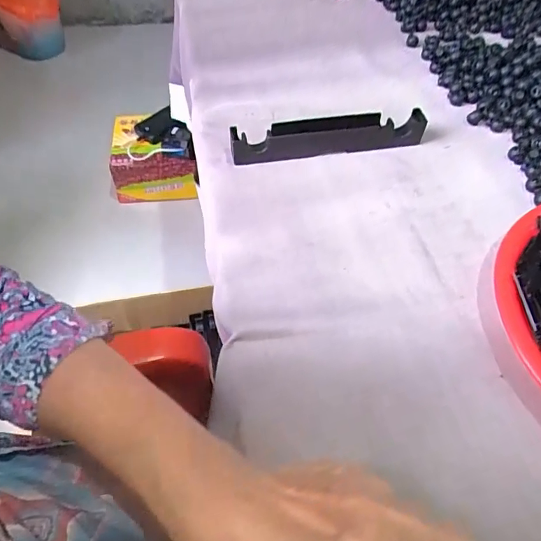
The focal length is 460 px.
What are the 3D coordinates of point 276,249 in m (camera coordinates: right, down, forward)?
(0.005, -0.018, 0.390)

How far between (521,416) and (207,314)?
23.27 inches

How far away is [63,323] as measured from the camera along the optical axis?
27.9cm

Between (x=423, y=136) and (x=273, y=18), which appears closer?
(x=423, y=136)

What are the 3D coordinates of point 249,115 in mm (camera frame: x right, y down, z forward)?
(-23, -174, 516)

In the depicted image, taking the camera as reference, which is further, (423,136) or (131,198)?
(131,198)

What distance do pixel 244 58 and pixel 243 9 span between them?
0.390ft

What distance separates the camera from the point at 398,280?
373 millimetres

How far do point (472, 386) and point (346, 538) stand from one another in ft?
0.54

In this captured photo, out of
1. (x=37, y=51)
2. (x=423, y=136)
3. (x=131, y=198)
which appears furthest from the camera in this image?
(x=37, y=51)

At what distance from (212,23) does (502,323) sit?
56.2 centimetres

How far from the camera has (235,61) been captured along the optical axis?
1.970 feet

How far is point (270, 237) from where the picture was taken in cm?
39.6

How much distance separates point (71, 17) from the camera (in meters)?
1.82

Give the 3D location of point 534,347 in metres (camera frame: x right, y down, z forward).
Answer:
(0.190, 0.055, 0.331)

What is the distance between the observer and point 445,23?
64.1 centimetres

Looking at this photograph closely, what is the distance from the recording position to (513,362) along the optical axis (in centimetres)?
32.8

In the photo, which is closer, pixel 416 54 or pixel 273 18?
pixel 416 54

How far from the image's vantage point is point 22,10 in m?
1.50

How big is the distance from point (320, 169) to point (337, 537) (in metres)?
0.34

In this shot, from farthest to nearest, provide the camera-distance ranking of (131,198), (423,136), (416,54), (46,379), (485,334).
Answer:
(131,198) → (416,54) → (423,136) → (485,334) → (46,379)

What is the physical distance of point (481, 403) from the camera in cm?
31.1

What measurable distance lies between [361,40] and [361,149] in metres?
0.25
